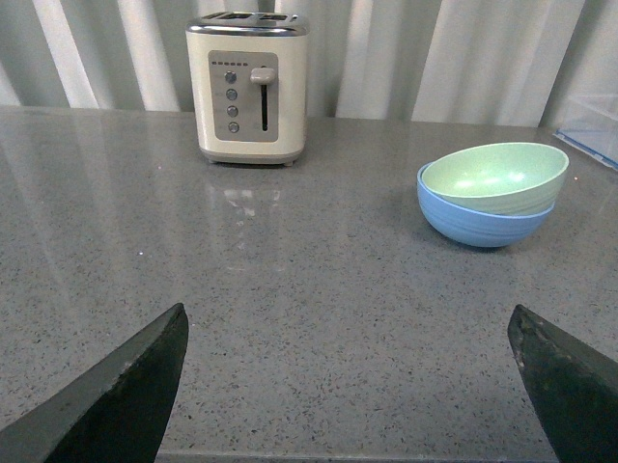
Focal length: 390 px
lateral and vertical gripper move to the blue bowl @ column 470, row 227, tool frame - 14cm to the right, 10cm down
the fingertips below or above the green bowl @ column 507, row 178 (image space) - below
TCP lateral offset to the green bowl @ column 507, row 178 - 22cm to the right
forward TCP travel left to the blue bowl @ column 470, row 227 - 24cm
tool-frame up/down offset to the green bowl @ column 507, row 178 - 9cm down
